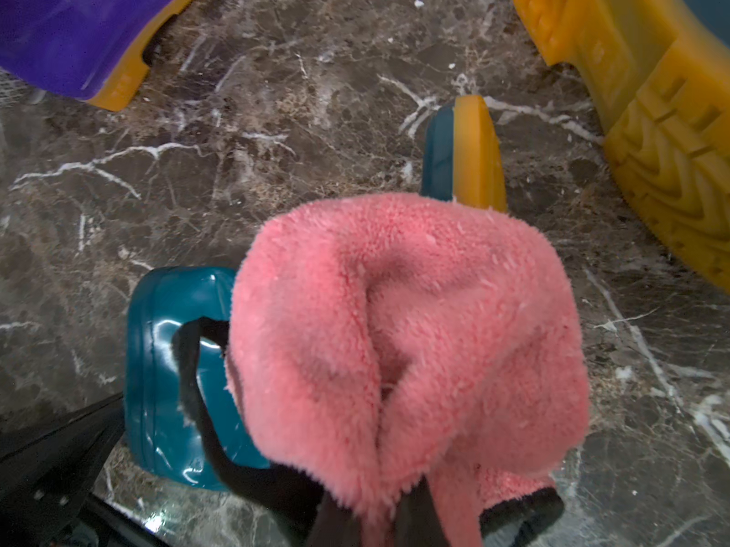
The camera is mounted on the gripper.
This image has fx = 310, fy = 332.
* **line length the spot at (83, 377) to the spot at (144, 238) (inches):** 6.3
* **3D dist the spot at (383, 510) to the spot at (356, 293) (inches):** 1.8
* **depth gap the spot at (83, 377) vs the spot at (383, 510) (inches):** 10.9
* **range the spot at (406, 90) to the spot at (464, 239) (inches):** 7.5
